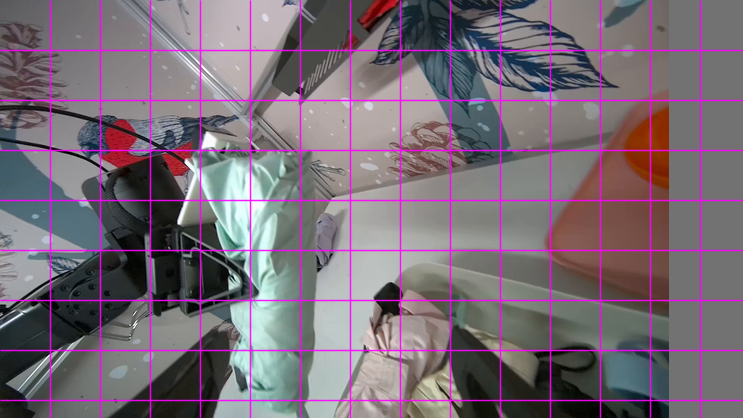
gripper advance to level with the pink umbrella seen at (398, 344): 4.2 inches
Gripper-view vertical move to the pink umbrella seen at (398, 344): down
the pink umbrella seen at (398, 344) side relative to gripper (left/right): right
